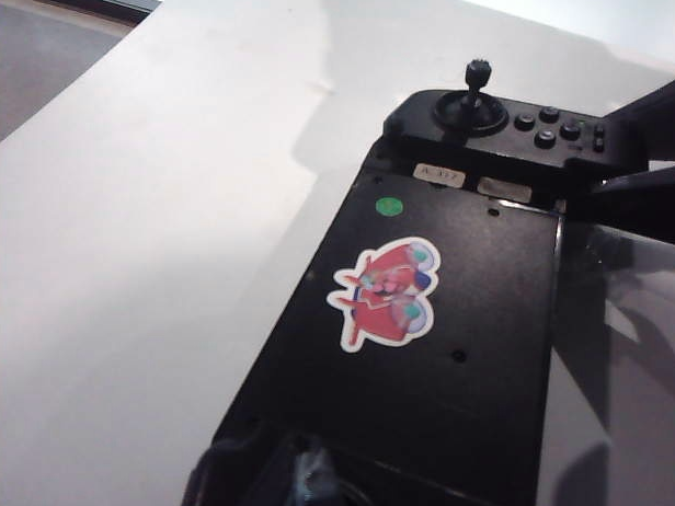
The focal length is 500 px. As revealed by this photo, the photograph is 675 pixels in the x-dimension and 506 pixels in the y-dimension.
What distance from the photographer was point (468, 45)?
335 mm

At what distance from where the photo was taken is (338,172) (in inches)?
9.38

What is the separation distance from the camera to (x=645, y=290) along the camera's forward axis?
216mm

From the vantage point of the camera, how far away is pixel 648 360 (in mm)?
193

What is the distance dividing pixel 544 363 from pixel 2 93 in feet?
4.93

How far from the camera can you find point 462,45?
0.33 m

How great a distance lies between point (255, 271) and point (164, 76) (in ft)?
0.45

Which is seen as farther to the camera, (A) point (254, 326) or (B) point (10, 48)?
(B) point (10, 48)

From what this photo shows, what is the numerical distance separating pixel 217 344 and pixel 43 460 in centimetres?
5.9

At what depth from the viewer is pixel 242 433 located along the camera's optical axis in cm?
12.6

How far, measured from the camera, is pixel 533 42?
352 mm

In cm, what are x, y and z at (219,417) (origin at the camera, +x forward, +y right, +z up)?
(15.8, -3.7, -5.2)

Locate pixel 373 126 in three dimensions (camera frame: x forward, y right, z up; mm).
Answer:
(265, 19, 67)

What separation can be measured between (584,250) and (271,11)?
0.24m

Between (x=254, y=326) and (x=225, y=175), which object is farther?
(x=225, y=175)

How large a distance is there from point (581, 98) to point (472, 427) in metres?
0.26

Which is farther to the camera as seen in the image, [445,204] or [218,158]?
[218,158]

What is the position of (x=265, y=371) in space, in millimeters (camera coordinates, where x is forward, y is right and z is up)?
(138, -20, -33)

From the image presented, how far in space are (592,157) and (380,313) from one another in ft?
0.35

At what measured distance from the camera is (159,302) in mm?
181

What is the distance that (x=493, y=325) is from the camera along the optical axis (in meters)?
0.15

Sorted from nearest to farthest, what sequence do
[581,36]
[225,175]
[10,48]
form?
[225,175] < [581,36] < [10,48]

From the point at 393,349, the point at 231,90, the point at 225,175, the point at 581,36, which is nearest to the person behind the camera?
the point at 393,349
